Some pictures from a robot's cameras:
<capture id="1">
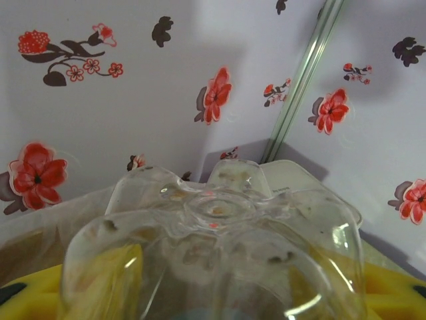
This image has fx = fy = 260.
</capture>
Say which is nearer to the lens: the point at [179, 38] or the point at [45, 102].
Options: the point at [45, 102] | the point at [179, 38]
the point at [45, 102]

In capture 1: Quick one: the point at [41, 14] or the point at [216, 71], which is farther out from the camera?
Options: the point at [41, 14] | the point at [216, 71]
the point at [216, 71]

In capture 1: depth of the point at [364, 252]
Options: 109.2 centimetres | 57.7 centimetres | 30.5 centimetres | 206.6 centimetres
57.7 centimetres

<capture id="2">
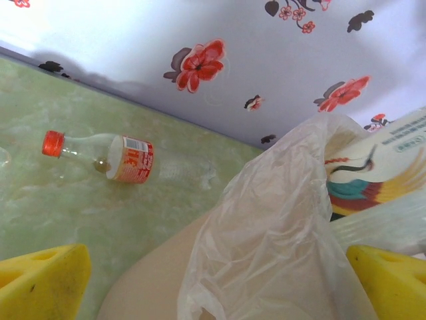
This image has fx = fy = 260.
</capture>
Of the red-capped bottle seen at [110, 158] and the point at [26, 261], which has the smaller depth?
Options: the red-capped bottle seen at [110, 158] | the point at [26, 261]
the point at [26, 261]

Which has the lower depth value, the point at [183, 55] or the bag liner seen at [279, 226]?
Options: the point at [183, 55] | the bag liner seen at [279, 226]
the bag liner seen at [279, 226]

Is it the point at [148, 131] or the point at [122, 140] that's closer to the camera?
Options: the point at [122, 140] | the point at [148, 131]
the point at [122, 140]

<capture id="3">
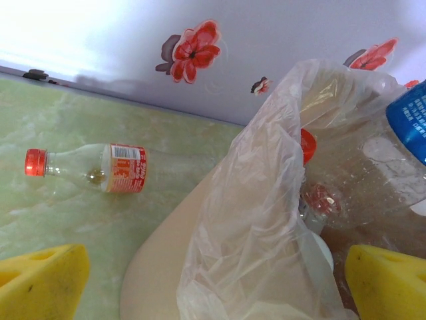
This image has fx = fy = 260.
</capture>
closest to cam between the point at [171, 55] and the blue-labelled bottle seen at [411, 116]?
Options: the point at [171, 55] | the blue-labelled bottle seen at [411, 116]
the blue-labelled bottle seen at [411, 116]

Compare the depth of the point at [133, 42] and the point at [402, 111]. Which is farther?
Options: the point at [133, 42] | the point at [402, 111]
the point at [133, 42]

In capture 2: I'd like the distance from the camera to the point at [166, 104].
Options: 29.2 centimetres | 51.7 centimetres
51.7 centimetres

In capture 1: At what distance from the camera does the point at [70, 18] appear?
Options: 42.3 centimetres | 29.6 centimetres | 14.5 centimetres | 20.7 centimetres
29.6 centimetres

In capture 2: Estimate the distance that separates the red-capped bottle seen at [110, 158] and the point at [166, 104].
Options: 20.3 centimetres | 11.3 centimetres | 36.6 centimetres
20.3 centimetres

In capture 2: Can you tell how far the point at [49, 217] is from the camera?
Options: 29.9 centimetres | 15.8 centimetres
29.9 centimetres

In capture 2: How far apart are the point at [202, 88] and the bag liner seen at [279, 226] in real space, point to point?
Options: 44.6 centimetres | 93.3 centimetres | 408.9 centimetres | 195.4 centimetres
44.6 centimetres

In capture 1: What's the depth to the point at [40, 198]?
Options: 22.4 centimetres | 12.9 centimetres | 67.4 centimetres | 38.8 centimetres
38.8 centimetres

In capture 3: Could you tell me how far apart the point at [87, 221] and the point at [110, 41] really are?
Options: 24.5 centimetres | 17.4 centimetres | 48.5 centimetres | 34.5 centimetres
24.5 centimetres

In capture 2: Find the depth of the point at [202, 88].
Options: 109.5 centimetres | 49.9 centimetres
49.9 centimetres

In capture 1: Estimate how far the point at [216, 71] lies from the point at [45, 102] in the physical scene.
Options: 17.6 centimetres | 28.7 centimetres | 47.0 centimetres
28.7 centimetres

